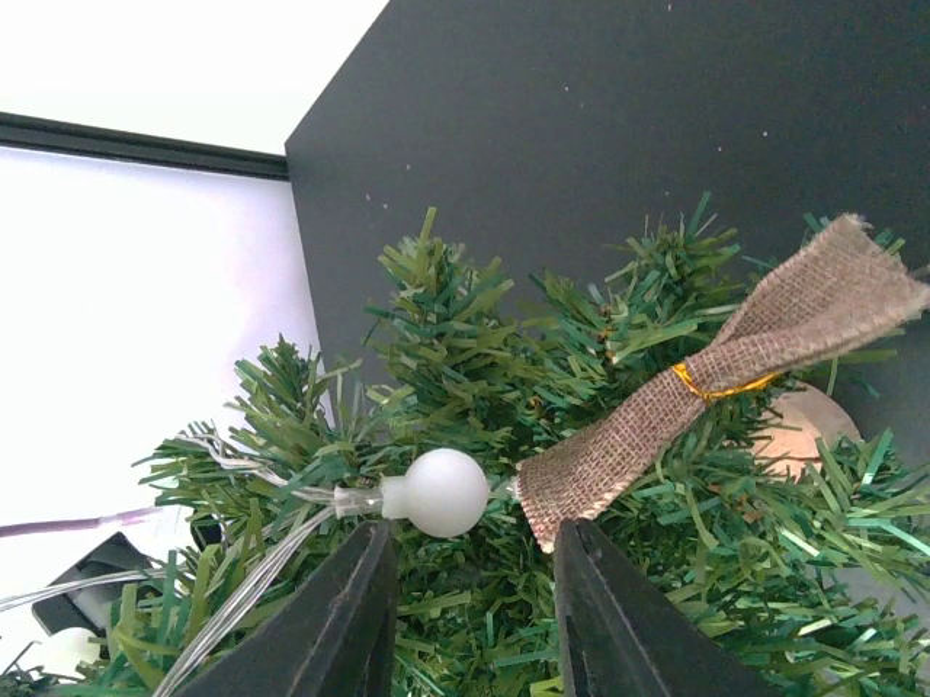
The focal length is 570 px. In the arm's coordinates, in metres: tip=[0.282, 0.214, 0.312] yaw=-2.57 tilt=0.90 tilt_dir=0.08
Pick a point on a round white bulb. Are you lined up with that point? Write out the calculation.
Round white bulb: pixel (443, 490)
Spot straight below the gripper: (628, 490)
Offset right in the picture ≈ -0.008 m
Offset up in the picture ≈ 0.008 m
Picture right, in the arm's axes = (cos(yaw), sin(yaw)) = (cos(-2.57), sin(-2.57)) = (-0.841, -0.541)
Picture up, in the arm's axes = (-sin(yaw), cos(yaw)) = (0.541, -0.841)
Move = offset right · picture right + offset up · picture up = -0.008 · (-0.841, -0.541) + 0.008 · (0.541, -0.841) = (0.011, -0.002) m
New position = tip + move = (0.282, 0.214) + (0.011, -0.002) = (0.293, 0.212) m
Distance to move = √(0.011² + (-0.002)²) = 0.011 m
Lined up (within 0.02 m)? 0.011 < 0.02, so yes
